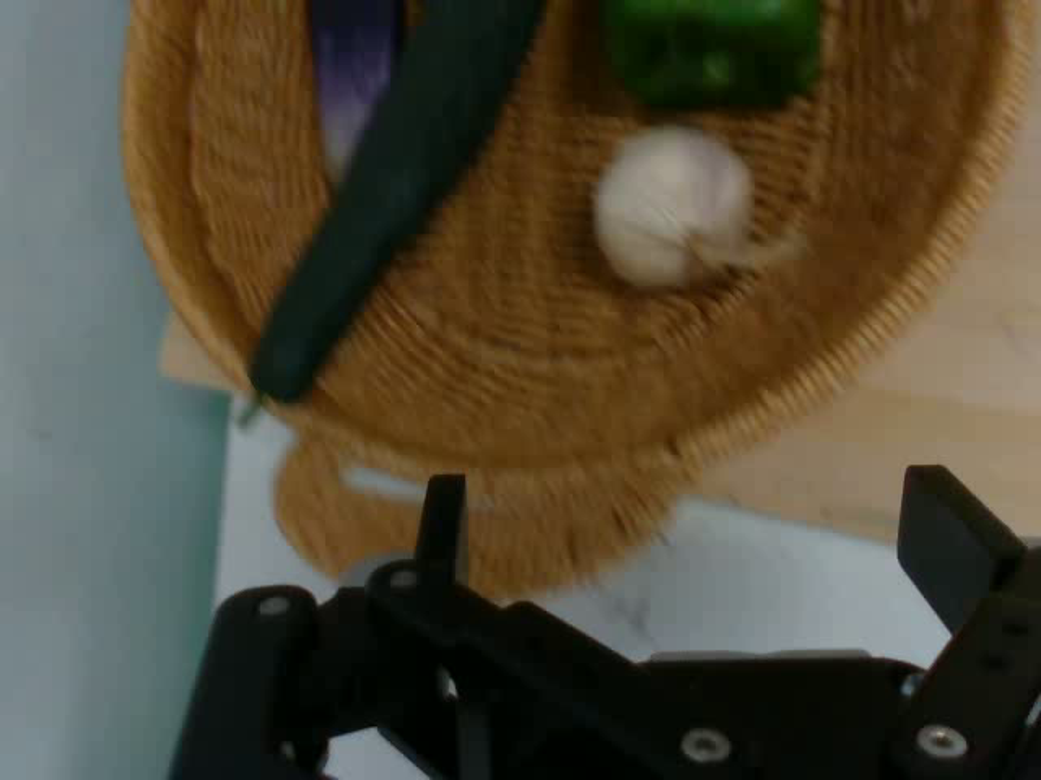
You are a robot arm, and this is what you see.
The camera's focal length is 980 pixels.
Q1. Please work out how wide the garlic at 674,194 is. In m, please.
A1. About 0.047 metres.

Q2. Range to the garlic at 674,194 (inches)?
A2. About 11.0 inches.

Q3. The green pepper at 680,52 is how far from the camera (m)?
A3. About 0.280 metres.

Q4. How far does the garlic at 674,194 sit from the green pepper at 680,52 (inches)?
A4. About 1.6 inches.

